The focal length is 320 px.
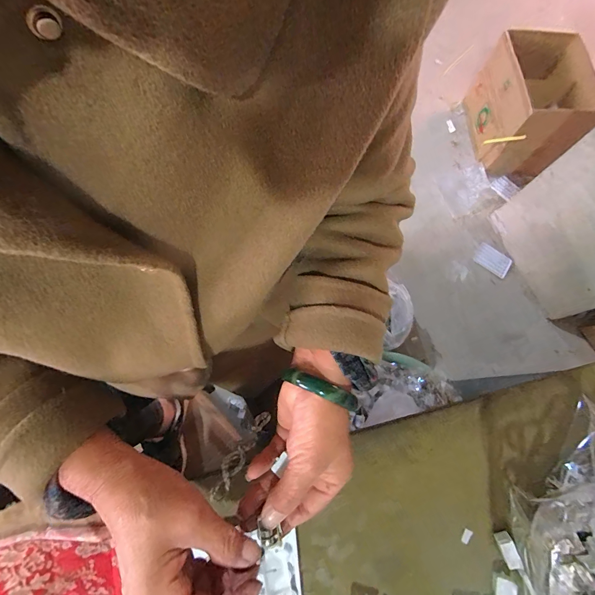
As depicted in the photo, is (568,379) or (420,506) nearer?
(420,506)

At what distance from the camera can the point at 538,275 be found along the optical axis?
1.068 m

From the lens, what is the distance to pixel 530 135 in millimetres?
1146

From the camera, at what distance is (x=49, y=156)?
135 millimetres

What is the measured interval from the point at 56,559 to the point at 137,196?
0.332 m

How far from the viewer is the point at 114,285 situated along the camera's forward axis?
0.201 meters

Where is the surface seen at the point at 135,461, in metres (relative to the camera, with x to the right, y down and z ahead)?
(-0.119, 0.121, 0.234)

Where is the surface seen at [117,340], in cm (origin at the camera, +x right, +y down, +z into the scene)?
(-12.7, 3.0, 22.5)

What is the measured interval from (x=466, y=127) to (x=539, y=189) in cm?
47.1

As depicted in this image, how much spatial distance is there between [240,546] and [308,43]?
306mm

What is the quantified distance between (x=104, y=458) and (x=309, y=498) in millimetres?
160

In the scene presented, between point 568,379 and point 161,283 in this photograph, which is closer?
point 161,283

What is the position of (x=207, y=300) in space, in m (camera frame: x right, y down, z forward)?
(-0.065, 0.002, 0.231)

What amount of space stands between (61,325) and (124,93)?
5.59 inches

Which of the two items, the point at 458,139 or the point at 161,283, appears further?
the point at 458,139

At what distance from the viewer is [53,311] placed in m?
0.186

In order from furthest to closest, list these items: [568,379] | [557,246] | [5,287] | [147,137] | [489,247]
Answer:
[489,247], [557,246], [568,379], [5,287], [147,137]

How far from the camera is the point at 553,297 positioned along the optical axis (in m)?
1.049

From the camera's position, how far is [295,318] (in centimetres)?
28.0

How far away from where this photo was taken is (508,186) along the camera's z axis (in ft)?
4.025

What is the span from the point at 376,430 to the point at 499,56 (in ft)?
4.637

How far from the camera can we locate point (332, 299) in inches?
10.50

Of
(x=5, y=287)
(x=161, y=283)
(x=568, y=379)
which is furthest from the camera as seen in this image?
(x=568, y=379)
